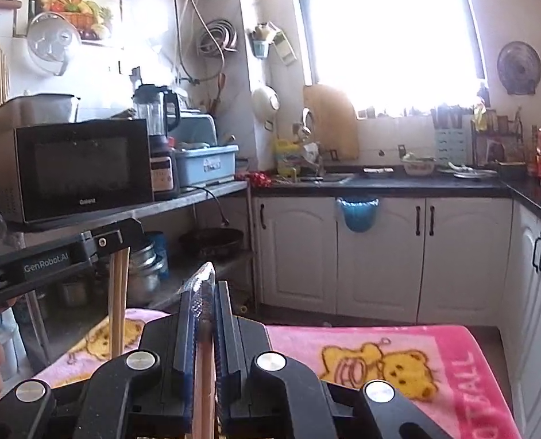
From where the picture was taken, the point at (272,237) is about 1.758 m away.
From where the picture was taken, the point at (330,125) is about 2.022 m away.
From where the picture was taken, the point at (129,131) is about 0.923 m away.
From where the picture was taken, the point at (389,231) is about 1.494 m away.
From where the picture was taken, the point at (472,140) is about 1.676 m away.
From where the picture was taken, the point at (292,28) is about 2.027 m away.
